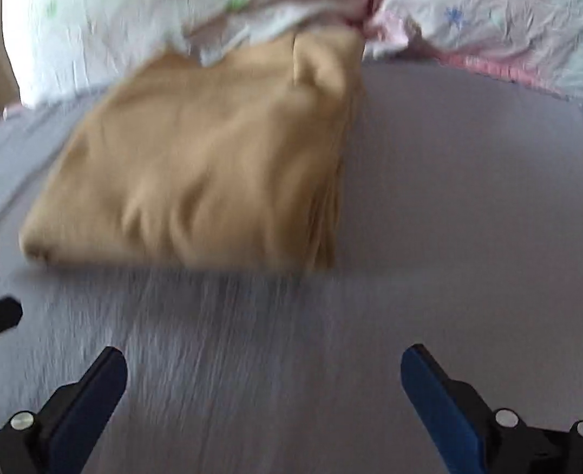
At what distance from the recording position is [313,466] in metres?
0.107

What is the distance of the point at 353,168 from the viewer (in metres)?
0.208

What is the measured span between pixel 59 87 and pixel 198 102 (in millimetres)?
333

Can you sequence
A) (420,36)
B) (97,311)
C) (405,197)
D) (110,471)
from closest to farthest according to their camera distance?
(110,471) → (97,311) → (405,197) → (420,36)

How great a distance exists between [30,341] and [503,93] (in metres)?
0.463

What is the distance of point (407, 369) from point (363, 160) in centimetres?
14.5

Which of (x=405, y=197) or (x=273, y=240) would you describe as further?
(x=405, y=197)

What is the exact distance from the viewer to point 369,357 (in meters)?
0.134

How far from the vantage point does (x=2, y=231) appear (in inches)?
8.11

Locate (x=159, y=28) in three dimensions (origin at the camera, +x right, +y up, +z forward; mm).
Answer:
(-136, 228, 288)

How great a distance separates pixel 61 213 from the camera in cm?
15.2

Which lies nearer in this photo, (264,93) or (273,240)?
(273,240)

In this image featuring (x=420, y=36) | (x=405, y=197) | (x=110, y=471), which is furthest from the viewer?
(x=420, y=36)

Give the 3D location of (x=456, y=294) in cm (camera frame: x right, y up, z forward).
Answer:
(8.2, -2.7, 14.9)

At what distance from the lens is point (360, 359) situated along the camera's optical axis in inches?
5.26

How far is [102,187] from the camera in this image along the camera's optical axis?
155 mm

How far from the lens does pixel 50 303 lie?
0.520 feet

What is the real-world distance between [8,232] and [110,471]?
8.45 inches

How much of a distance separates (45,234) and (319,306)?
15.5cm

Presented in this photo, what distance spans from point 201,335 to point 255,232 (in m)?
0.058

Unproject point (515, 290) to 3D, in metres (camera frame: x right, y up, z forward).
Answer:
(0.120, -0.026, 0.147)

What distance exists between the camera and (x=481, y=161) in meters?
0.209

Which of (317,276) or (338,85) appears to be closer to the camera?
(317,276)
